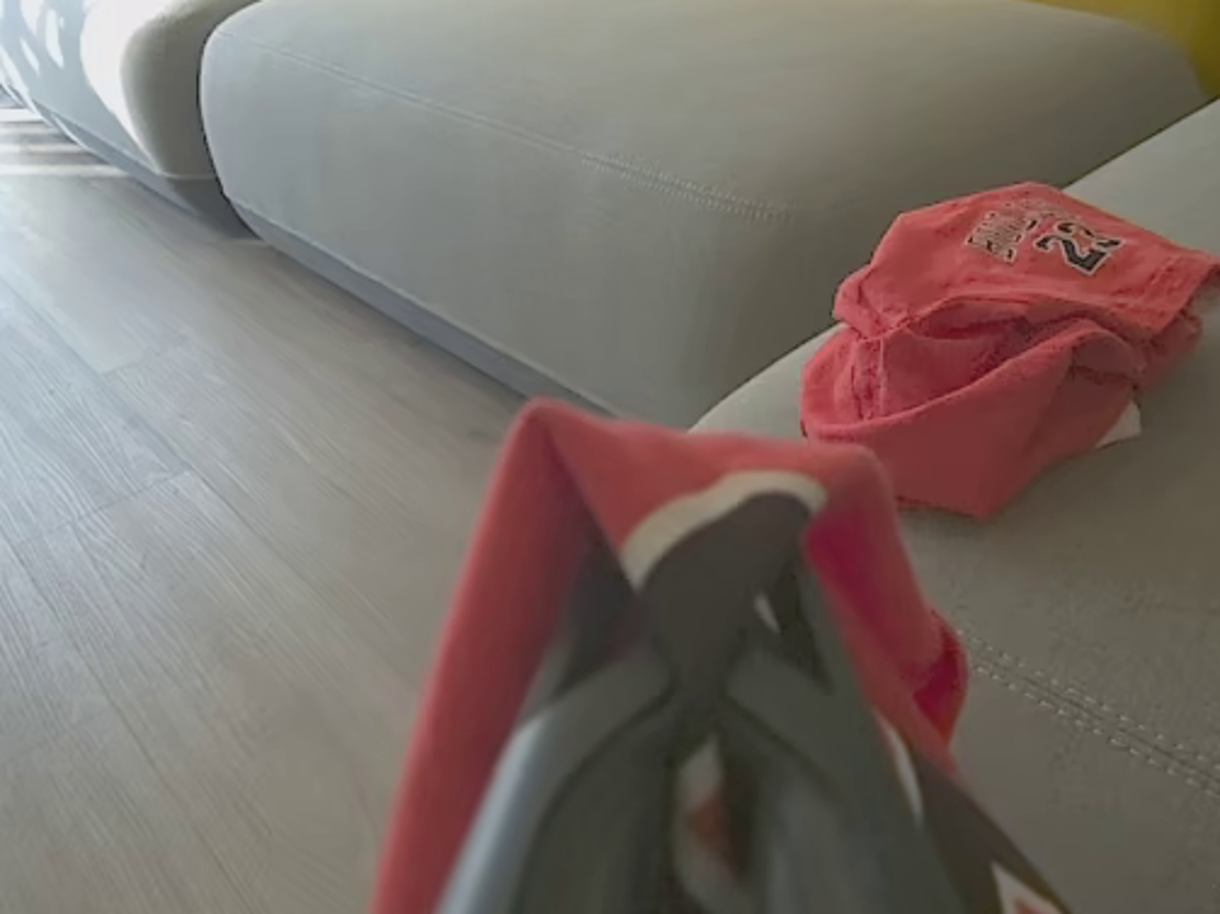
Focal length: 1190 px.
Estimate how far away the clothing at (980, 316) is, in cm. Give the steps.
True size: about 13.4 cm
Edges: (881, 242), (1133, 431)
Apparent size = sqrt((1133 - 881)^2 + (431 - 242)^2) = 315 px
Distance from the camera = focal length * true size / apparent size = 1190 * 13.4 / 315 = 50.6 cm
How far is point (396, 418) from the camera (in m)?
1.295
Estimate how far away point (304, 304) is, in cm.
156.5
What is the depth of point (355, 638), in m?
0.993
